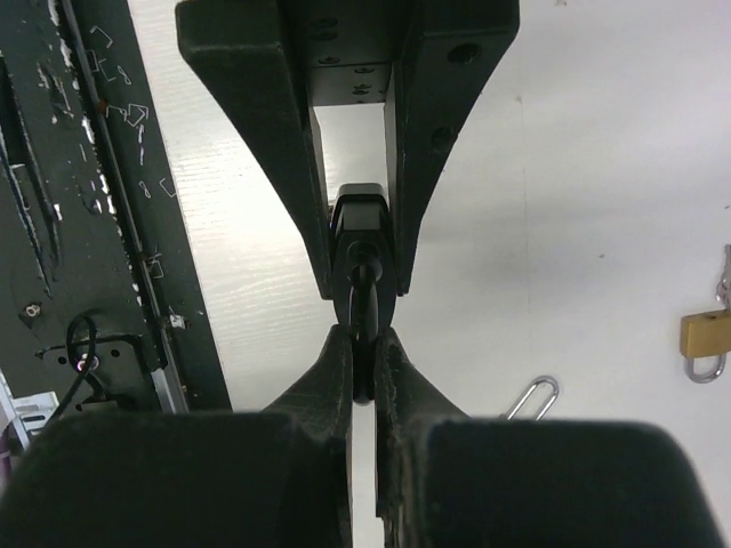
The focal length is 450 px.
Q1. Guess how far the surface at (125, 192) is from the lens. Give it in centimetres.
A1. About 32.1 cm

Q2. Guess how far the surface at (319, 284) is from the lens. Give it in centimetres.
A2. About 18.1 cm

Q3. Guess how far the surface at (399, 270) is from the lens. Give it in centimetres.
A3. About 17.7 cm

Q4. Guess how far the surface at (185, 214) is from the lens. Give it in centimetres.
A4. About 30.9 cm

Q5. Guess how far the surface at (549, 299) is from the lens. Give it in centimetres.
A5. About 33.5 cm

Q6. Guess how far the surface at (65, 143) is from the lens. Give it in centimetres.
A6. About 29.2 cm

